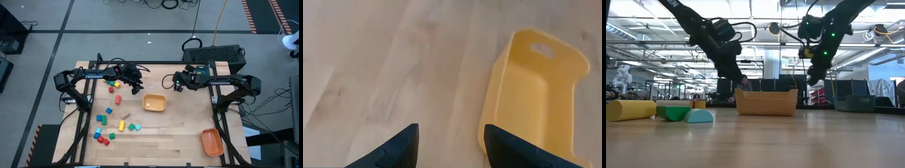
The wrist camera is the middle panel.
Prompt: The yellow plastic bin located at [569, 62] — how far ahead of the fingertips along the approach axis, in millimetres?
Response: 131 mm

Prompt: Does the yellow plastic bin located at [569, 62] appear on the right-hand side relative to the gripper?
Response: yes

